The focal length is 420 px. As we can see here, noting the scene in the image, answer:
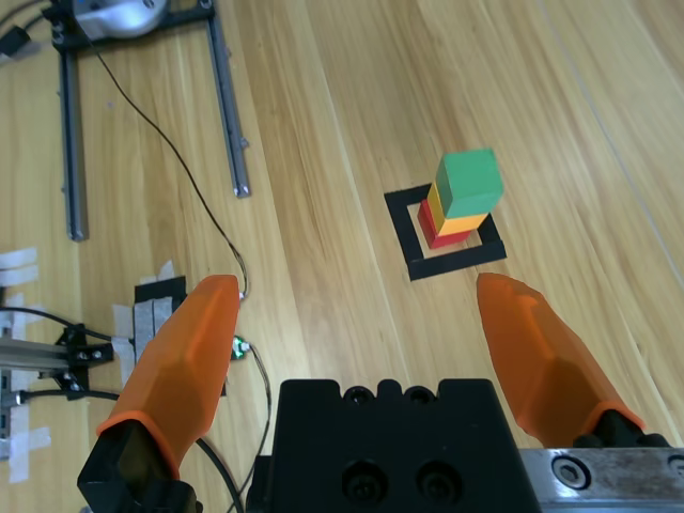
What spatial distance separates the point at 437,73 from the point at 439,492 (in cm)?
51.4

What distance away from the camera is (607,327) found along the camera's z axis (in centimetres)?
40.1

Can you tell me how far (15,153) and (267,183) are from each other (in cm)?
31.8

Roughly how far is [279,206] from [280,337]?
0.467 feet

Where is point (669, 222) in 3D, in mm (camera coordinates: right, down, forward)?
(337, -44, 426)

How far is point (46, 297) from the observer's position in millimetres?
447

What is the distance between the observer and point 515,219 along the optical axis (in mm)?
439

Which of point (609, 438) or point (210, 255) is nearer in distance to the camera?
point (609, 438)

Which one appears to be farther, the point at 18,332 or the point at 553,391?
the point at 18,332

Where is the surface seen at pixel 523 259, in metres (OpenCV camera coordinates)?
(0.185, -0.006, 0.426)

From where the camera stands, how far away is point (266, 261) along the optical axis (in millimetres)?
443

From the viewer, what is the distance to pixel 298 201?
1.511 ft

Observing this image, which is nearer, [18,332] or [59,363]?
[59,363]

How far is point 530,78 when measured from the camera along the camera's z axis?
487 millimetres

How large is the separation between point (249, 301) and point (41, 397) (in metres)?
0.23

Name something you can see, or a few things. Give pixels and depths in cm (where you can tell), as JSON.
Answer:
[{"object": "yellow cube", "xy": [459, 223], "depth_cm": 37.5}, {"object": "green cube", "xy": [471, 180], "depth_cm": 32.9}, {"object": "black tape rectangular block", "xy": [405, 237], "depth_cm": 44.1}, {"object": "red cube", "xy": [426, 220], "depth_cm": 41.5}, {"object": "thin cable", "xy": [187, 170]}]

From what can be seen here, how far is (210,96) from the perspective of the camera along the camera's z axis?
20.02 inches

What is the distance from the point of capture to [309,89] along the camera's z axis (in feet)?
1.65
